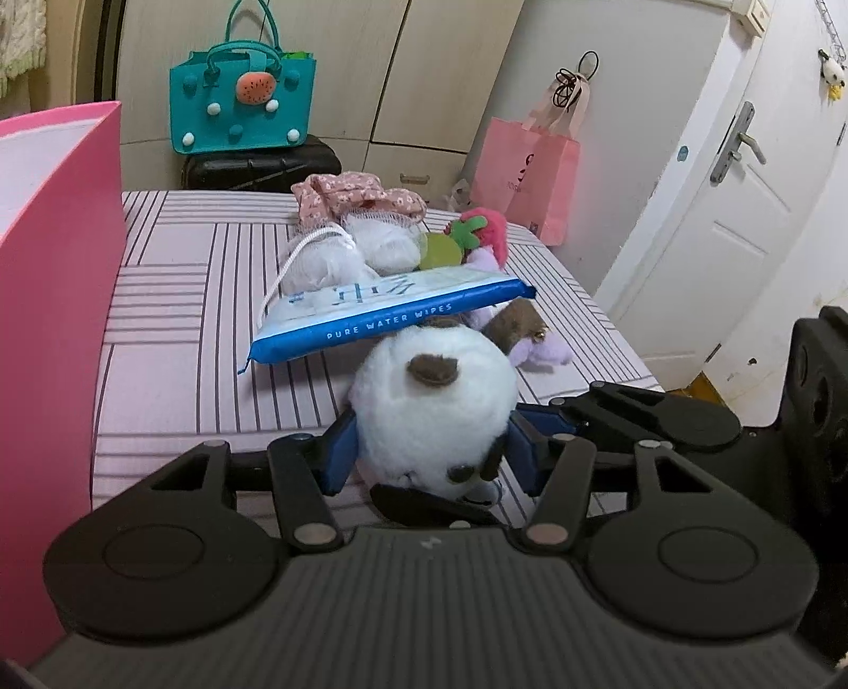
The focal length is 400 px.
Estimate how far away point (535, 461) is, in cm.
10.3
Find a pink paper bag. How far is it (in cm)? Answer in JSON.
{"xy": [530, 175], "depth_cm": 87.8}
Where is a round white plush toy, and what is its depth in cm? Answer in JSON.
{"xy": [432, 402], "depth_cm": 13.0}
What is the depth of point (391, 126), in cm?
101.6
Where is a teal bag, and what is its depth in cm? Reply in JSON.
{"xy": [240, 111], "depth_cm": 64.0}
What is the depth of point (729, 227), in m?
0.810
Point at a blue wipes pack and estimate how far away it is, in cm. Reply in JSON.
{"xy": [391, 312], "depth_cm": 15.5}
